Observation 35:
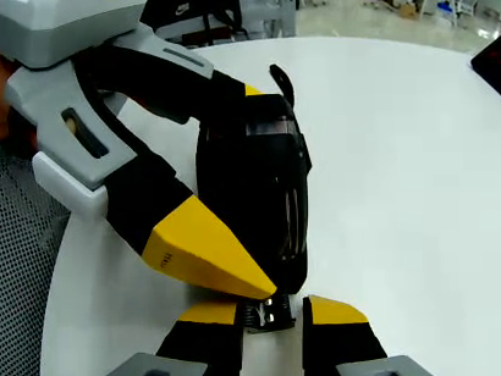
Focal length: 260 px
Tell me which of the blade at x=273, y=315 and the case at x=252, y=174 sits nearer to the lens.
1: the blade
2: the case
2
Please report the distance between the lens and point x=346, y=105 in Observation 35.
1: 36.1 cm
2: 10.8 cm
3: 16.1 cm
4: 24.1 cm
4
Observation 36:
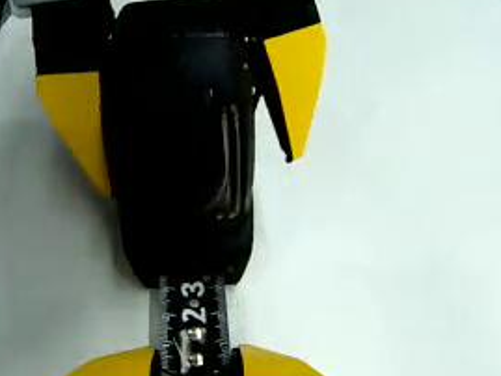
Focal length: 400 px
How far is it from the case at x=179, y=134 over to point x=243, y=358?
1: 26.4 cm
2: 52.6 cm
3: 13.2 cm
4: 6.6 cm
4
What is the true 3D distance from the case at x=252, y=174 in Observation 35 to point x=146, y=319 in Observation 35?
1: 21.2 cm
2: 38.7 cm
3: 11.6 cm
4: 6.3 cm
3
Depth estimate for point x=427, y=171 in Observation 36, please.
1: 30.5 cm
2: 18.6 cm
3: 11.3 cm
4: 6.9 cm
2
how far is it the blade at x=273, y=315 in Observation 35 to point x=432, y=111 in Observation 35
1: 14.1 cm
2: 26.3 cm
2
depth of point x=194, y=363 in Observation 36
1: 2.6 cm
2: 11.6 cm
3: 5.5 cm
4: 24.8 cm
2
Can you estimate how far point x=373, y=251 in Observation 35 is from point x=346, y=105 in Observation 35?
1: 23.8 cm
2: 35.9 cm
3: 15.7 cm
3
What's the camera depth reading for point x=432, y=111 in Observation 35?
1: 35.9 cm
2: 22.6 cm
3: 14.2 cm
2
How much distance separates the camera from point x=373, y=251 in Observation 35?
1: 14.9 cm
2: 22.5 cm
1
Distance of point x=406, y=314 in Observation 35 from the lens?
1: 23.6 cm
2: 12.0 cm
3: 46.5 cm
2
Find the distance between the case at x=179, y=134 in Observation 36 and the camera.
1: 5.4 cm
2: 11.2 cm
2
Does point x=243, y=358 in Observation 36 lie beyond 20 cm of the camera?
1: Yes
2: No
2
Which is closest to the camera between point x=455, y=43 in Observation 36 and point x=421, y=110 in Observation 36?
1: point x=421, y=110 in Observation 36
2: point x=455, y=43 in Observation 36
1
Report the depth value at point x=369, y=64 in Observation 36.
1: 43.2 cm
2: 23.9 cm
2
